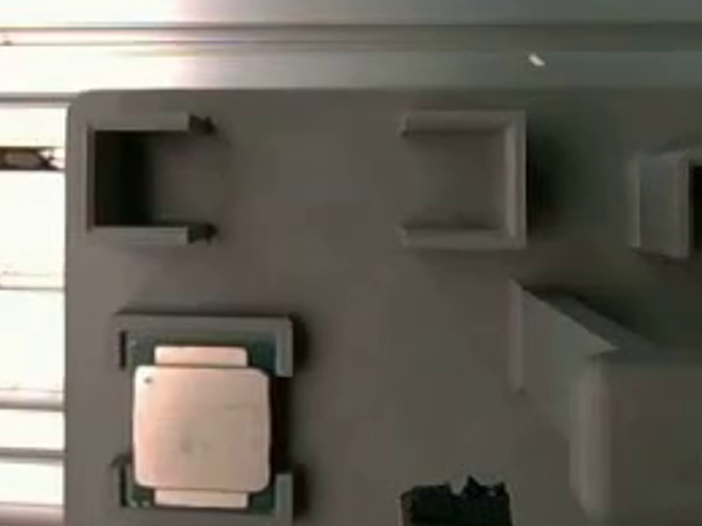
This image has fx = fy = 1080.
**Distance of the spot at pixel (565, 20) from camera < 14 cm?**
no

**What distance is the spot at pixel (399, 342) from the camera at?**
34.2 cm

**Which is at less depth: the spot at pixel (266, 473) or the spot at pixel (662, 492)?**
the spot at pixel (662, 492)

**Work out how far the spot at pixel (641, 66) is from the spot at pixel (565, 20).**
2.7 cm

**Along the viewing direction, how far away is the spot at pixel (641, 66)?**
33.9 cm

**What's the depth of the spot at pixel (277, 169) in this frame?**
33.8 cm

